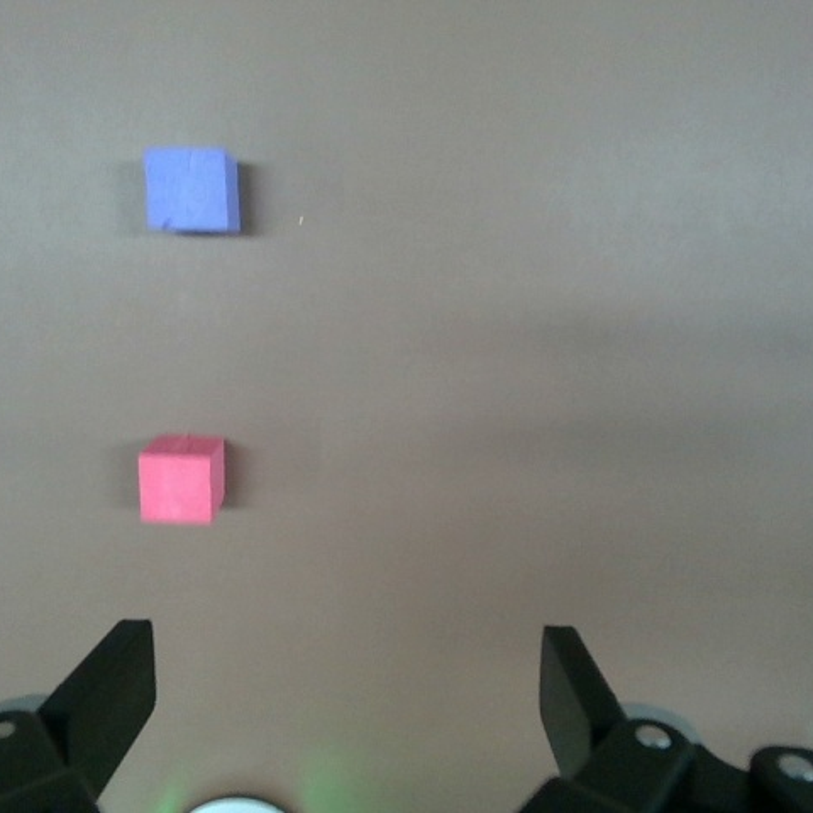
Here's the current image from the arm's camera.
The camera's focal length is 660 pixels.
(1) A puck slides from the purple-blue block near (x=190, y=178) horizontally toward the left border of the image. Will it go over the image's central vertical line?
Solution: no
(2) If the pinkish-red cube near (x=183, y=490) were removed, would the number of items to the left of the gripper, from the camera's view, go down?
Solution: yes
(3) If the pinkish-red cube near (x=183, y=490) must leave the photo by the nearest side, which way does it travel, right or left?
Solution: left
